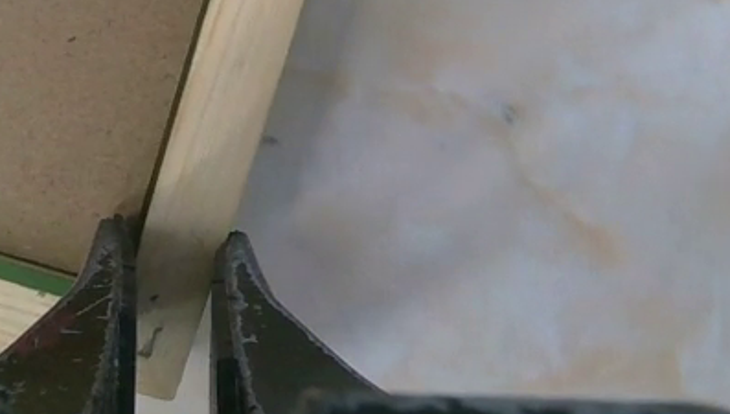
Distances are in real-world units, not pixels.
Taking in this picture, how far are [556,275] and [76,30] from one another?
10.6cm

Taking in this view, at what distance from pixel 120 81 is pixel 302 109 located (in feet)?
0.12

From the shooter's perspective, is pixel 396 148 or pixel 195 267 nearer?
pixel 195 267

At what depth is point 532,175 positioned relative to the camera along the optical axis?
0.538 ft

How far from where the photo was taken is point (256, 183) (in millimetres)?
156

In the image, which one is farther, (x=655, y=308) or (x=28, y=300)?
(x=655, y=308)

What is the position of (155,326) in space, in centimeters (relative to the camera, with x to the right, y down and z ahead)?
(-2.6, 1.5, 9.6)

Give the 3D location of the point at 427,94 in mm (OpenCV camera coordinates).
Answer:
(11, -22, 155)

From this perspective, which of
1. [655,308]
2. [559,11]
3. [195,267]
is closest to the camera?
[195,267]

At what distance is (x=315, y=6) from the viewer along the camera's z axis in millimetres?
146

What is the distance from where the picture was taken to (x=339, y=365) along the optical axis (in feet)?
0.29

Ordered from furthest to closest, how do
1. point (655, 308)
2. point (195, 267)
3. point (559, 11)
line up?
1. point (655, 308)
2. point (559, 11)
3. point (195, 267)

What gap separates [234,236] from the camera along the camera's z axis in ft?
0.46

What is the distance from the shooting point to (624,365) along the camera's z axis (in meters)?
0.18

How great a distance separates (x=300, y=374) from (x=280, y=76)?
67mm

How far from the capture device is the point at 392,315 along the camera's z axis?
170 mm

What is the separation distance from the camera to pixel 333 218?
0.527 feet

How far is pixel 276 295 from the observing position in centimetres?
16.4

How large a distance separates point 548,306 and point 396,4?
70 mm

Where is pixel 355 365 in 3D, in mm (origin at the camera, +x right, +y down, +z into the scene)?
(-3, 33, 172)

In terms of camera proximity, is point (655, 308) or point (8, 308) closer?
point (8, 308)

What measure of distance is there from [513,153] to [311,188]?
3.9 cm

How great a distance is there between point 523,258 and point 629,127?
32 mm
